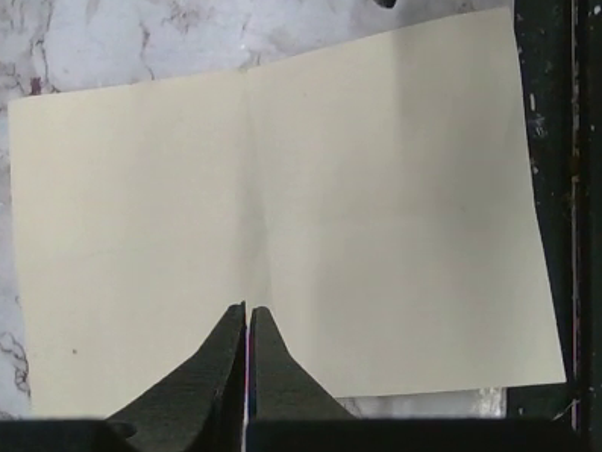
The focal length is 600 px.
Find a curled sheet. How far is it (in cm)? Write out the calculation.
Location: (340, 185)
Endpoints: (19, 270), (531, 195)
Apparent span = √((531 - 19)² + (270 - 195)²) = 517 px
Actual span ≈ 21.7 cm
Depth = focal length · actual span / apparent span = 600 · 21.7 / 517 = 25.2 cm
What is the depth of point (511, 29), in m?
0.242
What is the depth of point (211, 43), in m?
0.257
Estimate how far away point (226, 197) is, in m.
0.251
